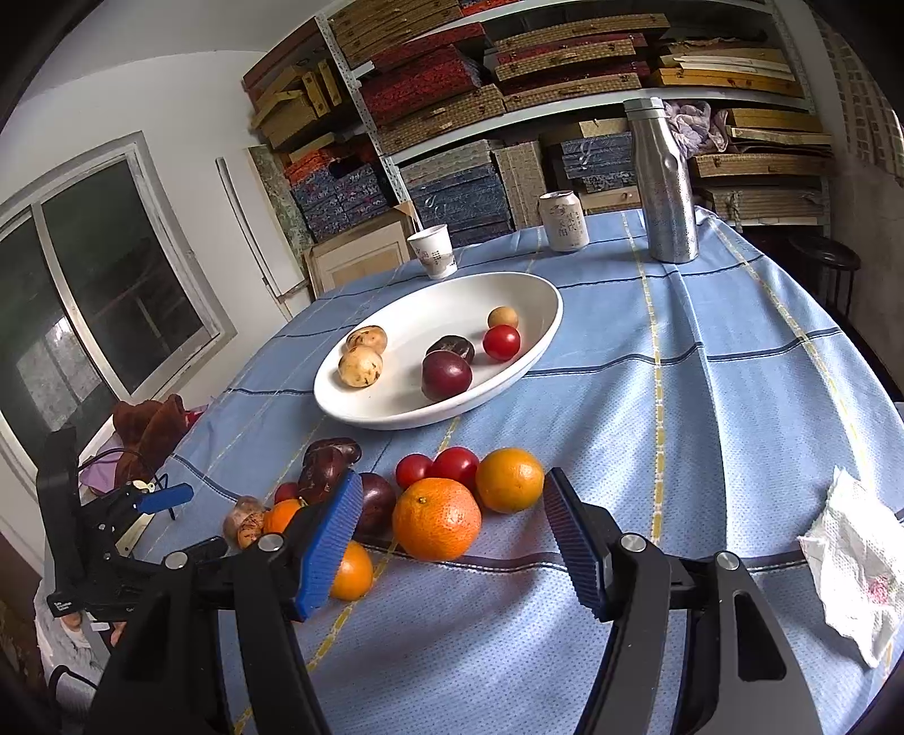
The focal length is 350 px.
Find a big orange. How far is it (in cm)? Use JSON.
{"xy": [438, 514], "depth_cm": 16.3}
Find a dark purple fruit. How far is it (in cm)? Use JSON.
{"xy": [447, 376], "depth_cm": 25.7}
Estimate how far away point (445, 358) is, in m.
0.262
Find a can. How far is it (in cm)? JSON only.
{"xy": [560, 207], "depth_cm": 43.8}
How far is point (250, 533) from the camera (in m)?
0.200
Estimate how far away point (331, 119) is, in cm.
127.3
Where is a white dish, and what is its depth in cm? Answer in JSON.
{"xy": [450, 307], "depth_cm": 42.2}
